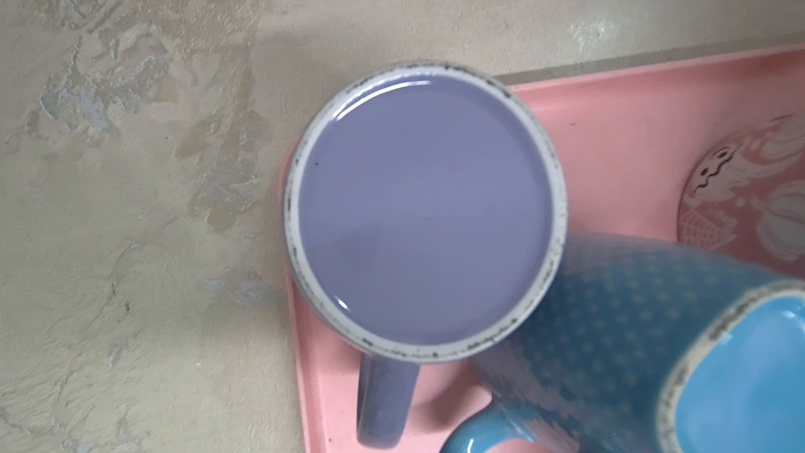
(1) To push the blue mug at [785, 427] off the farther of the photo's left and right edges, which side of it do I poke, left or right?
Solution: Right.
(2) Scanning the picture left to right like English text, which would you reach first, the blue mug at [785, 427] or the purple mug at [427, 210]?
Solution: The purple mug.
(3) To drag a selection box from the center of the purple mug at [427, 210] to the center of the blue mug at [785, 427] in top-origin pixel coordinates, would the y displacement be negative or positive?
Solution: Positive.
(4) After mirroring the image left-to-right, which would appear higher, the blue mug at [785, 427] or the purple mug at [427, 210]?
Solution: The purple mug.
